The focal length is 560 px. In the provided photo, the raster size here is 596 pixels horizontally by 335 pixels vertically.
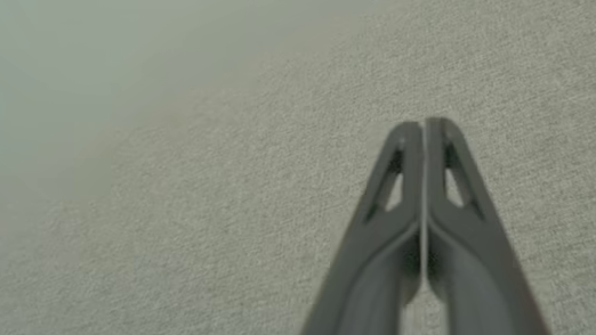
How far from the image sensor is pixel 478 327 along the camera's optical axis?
0.065m

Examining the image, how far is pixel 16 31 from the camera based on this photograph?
0.939 meters

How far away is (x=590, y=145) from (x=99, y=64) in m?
0.878

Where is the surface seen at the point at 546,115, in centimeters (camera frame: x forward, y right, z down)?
(23.4, 10.9, -2.2)

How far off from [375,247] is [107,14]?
0.897 meters

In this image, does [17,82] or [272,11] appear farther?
[17,82]

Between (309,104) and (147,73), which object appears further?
(147,73)

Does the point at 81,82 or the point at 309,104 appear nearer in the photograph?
the point at 309,104

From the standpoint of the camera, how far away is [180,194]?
0.382 m

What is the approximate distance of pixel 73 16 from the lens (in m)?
0.899

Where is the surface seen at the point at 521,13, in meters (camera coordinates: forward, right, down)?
(0.298, 0.126, -0.087)

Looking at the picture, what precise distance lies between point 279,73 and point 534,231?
272 mm

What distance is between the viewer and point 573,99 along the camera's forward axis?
23.1 cm

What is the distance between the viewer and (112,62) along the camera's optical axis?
3.118 ft

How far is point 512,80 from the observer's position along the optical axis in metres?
0.262

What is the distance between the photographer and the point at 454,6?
353mm

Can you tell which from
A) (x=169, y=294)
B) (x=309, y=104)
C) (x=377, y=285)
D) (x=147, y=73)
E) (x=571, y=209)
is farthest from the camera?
(x=147, y=73)

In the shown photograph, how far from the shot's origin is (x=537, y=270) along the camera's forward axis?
0.193m

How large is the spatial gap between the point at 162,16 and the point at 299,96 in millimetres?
559

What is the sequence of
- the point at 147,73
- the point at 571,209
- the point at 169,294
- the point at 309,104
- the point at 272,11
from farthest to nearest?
the point at 147,73, the point at 272,11, the point at 309,104, the point at 169,294, the point at 571,209

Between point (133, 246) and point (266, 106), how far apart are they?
122 millimetres

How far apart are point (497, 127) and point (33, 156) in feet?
3.470

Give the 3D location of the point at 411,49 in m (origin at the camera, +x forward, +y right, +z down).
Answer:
(0.341, 0.070, -0.073)
